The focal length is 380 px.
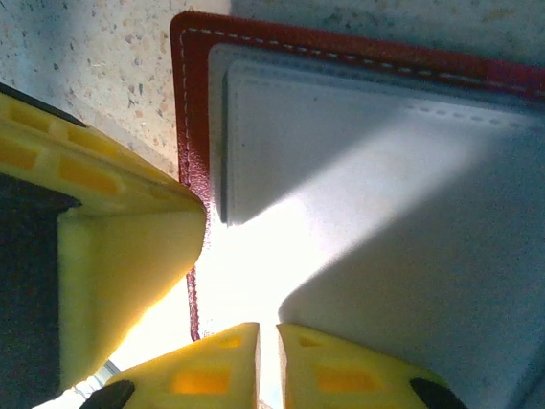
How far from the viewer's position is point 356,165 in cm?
6.2

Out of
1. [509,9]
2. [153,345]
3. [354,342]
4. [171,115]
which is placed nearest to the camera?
[509,9]

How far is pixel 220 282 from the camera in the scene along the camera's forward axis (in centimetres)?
9.9

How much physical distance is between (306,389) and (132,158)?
0.199 ft

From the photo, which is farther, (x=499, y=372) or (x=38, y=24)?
(x=38, y=24)

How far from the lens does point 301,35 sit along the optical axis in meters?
0.063

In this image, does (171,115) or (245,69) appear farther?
(171,115)

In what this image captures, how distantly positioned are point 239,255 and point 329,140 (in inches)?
1.50

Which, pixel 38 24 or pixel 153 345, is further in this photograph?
pixel 153 345

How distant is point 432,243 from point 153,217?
0.154 feet

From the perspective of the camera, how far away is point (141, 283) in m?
0.068

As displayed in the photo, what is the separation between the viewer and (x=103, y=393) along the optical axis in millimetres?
60

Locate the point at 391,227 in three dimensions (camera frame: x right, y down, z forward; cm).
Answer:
(2.0, 0.4, 6.3)

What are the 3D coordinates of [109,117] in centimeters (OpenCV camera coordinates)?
(-5.0, -2.7, 11.4)

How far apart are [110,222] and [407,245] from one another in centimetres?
4.7

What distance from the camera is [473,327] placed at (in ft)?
0.202

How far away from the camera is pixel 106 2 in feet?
0.311

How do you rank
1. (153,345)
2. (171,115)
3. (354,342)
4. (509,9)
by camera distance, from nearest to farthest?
(509,9)
(354,342)
(171,115)
(153,345)

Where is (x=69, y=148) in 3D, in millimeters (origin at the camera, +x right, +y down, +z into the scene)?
(-38, -10, 69)

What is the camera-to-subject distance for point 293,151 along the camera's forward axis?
68 mm

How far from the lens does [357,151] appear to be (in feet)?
0.201

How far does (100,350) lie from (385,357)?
2.04 inches

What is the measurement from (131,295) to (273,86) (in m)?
0.045
